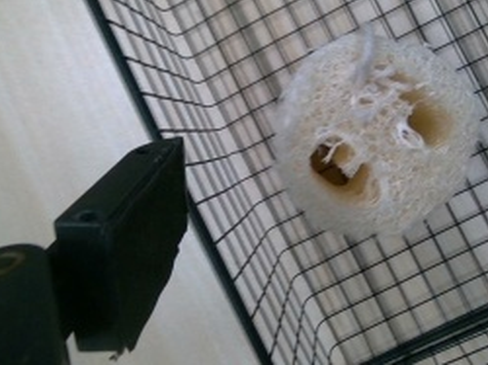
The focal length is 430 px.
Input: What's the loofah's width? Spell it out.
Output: Six centimetres
